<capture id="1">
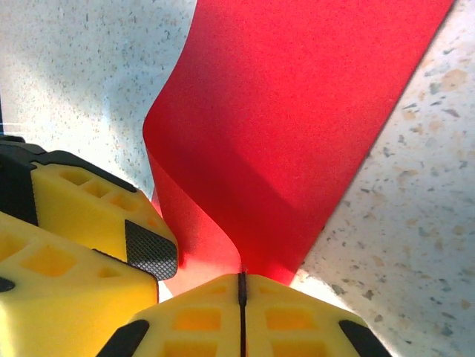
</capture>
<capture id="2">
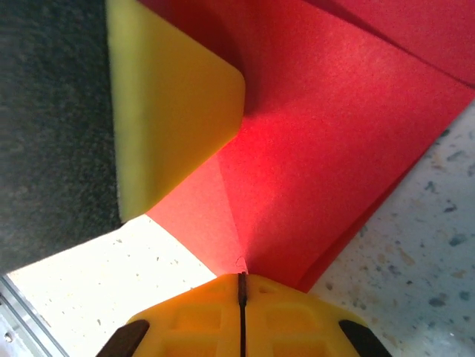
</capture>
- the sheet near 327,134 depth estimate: 71 millimeters
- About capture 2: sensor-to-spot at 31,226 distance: 45 millimeters
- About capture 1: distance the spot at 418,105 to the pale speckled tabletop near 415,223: 30 millimeters
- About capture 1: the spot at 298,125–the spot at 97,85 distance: 171 millimeters
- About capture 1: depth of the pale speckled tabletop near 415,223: 76 millimeters
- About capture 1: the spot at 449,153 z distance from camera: 69 millimeters
